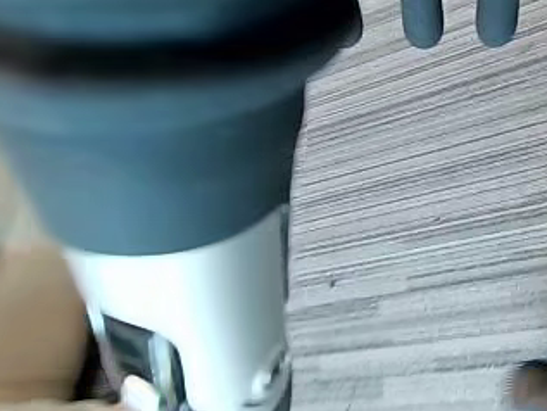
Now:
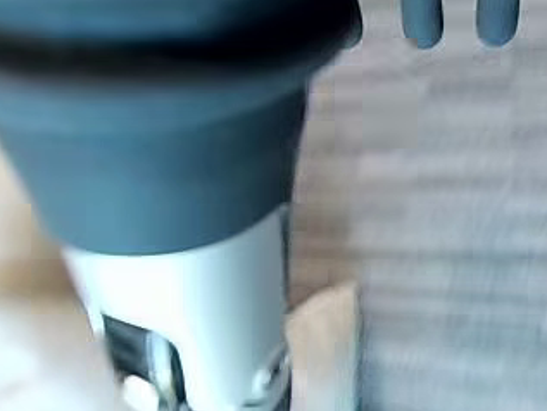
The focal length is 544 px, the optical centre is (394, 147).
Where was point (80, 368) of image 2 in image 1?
out of view
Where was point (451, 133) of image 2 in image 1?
hidden
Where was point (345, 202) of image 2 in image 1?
hidden
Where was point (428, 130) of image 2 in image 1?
hidden
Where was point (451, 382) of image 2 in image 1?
out of view
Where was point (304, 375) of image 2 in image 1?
out of view
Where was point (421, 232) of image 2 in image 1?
hidden
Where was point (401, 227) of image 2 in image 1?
hidden
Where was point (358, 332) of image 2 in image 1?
hidden
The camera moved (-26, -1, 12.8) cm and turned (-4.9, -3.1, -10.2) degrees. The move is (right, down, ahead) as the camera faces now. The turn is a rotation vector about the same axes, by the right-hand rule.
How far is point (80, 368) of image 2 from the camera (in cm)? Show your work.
In image 1: out of view, so can't triangulate
Depth ≈ 47.8 cm
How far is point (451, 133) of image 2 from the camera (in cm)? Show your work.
In image 1: hidden, so can't triangulate
Depth ≈ 72.6 cm
